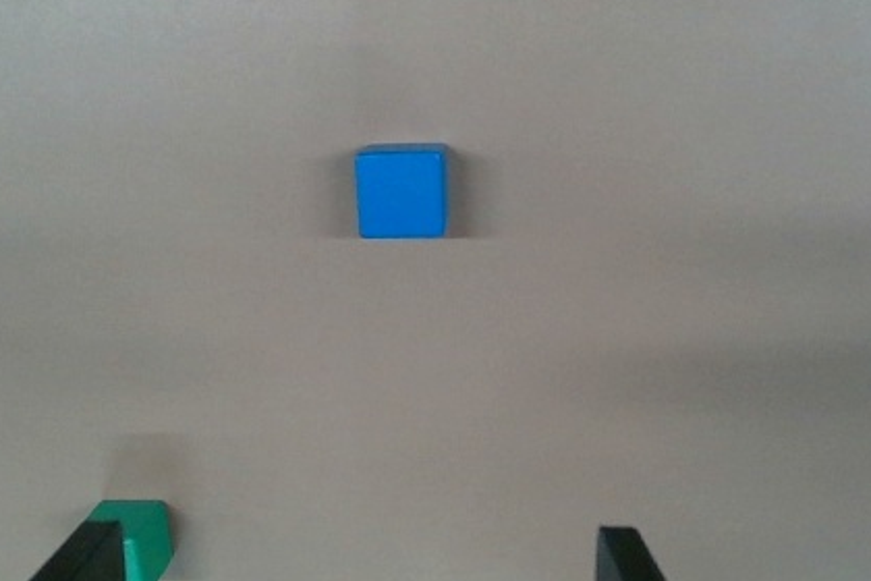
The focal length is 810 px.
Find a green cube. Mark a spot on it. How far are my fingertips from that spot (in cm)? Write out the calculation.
Where the fingertips would meet: at (369, 546), depth ≈ 16.4 cm
Green cube: at (144, 544), depth ≈ 55.7 cm
Forward = object depth − fingertip depth = 55.7 − 16.4 = 39.3 cm
Right of the fingertips ≈ -18.3 cm
Down from the fingertips ≈ 14.3 cm
Distance = √(forward² + right² + down²) = √(39.3² + (-18.3)² + 14.3²) = 45.6 cm
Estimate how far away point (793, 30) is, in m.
0.46
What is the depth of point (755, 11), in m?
0.46
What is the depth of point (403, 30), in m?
0.48
